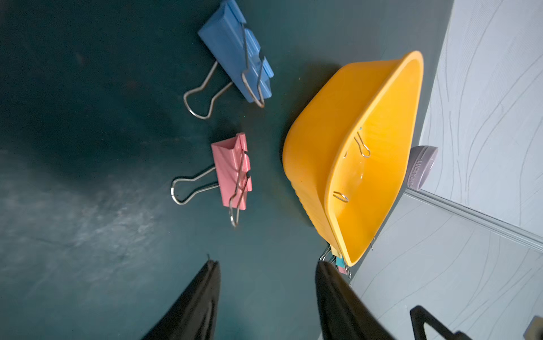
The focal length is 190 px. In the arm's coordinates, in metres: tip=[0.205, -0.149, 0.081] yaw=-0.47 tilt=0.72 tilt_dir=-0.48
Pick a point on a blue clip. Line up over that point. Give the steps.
Blue clip: at (235, 50)
Spot straight below the gripper: (204, 199)
Gap right in the image ≈ 0.028 m
Gap up in the image ≈ 0.094 m
Image right, in the arm's axes = (cos(yaw), sin(yaw)) = (cos(-0.47), sin(-0.47)) = (0.892, -0.453)
Image up, in the arm's axes = (-sin(yaw), cos(yaw)) = (0.453, 0.892)
Move = gap right * image right + gap up * image up = 0.028 * (0.892, -0.453) + 0.094 * (0.453, 0.892) = (0.068, 0.071) m
New position = tip + move = (0.205, -0.149) + (0.068, 0.071) = (0.273, -0.078) m
Length of the move = sqrt(0.068^2 + 0.071^2) = 0.098 m
Lined up before moving (within 0.02 m)? 0.098 >= 0.02, so no
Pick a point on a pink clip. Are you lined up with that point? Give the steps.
Pink clip: at (232, 170)
Spot straight below the gripper: (204, 199)
Gap right in the image ≈ 0.019 m
Gap up in the image ≈ 0.023 m
Image right, in the arm's axes = (cos(yaw), sin(yaw)) = (cos(-0.47), sin(-0.47)) = (0.892, -0.453)
Image up, in the arm's axes = (-sin(yaw), cos(yaw)) = (0.453, 0.892)
Move = gap right * image right + gap up * image up = 0.019 * (0.892, -0.453) + 0.023 * (0.453, 0.892) = (0.027, 0.012) m
New position = tip + move = (0.205, -0.149) + (0.027, 0.012) = (0.232, -0.137) m
Length of the move = sqrt(0.027^2 + 0.012^2) = 0.030 m
Lined up (within 0.02 m)? 0.030 >= 0.02, so no
